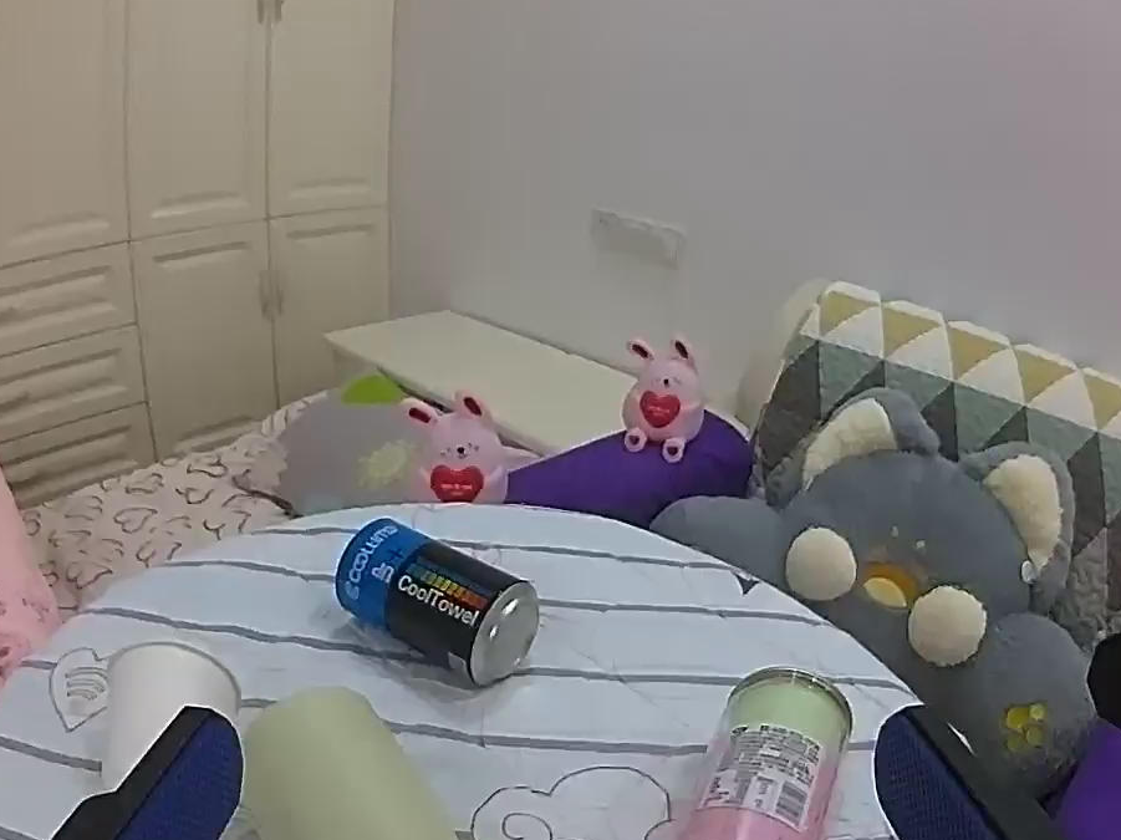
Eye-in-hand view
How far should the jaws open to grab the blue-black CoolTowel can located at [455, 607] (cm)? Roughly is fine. 6cm.
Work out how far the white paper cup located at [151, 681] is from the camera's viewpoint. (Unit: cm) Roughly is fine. 32cm.
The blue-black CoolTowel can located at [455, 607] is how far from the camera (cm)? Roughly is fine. 41cm.
